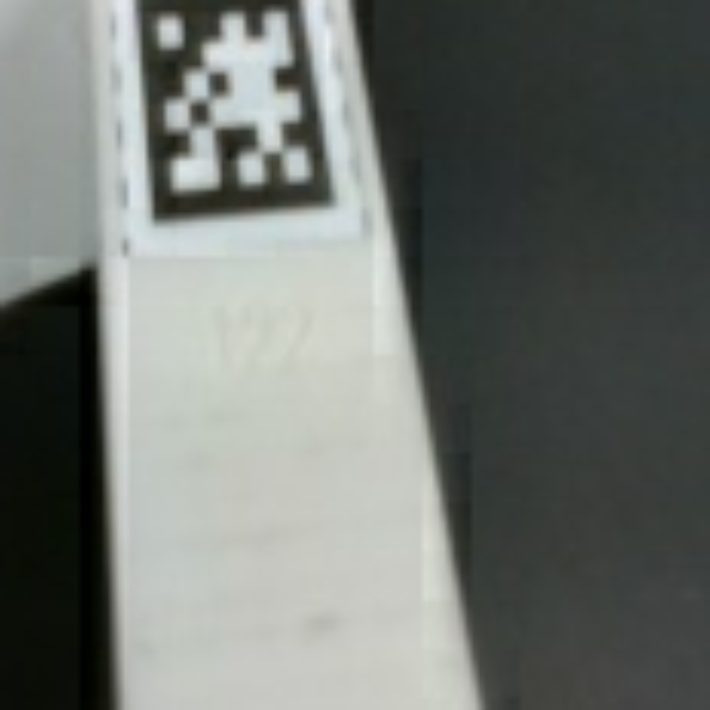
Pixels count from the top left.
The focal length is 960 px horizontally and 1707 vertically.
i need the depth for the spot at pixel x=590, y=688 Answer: Close to 0.12 m.
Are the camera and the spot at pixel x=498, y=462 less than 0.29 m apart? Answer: yes
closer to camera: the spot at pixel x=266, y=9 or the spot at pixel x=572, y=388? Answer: The nearer one is the spot at pixel x=266, y=9.
